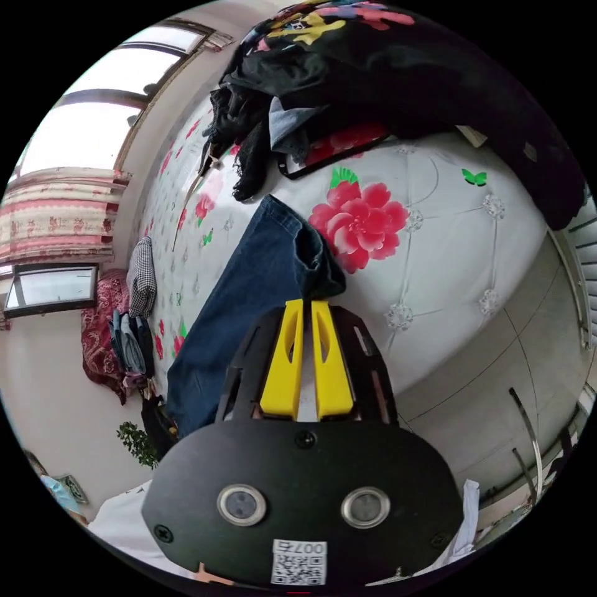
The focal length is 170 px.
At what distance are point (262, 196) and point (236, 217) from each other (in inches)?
3.38

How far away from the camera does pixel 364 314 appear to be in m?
0.228

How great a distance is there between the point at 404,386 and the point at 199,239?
0.597 m

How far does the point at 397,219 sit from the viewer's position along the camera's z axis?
0.646 feet

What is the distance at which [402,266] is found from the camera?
0.198m

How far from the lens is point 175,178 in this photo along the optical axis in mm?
650

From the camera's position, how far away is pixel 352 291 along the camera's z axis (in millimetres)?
236

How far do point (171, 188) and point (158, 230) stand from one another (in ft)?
0.791

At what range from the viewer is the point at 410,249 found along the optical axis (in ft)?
0.628

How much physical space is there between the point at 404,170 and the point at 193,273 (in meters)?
0.574

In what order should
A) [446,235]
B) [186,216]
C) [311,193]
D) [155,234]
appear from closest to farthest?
[446,235] < [311,193] < [186,216] < [155,234]

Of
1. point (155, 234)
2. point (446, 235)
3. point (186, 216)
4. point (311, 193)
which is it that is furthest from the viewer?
point (155, 234)

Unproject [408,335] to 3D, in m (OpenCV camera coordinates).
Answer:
(0.139, 0.040, 0.194)

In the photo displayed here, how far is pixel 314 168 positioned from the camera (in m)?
0.253

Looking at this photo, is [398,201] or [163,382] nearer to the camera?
[398,201]

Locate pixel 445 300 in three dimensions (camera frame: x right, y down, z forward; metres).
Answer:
(0.179, -0.004, 0.170)

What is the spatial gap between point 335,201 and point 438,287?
0.633 ft

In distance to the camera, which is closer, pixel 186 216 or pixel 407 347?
pixel 407 347

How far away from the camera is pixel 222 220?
0.390 meters

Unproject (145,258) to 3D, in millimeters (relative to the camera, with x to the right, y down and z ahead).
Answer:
(-890, -265, 754)

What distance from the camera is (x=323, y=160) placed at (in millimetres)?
243

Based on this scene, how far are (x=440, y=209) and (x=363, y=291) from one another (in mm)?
158

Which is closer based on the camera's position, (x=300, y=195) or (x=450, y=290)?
(x=450, y=290)
